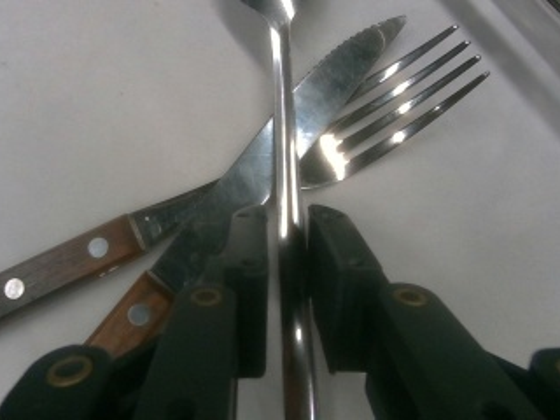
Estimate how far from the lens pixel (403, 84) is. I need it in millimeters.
approximately 120 mm
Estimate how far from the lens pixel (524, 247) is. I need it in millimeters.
approximately 115 mm
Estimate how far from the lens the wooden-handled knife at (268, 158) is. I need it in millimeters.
approximately 112 mm
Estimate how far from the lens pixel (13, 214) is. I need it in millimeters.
approximately 116 mm
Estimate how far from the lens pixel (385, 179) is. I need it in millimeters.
approximately 118 mm
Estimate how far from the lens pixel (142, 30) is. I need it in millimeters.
approximately 125 mm
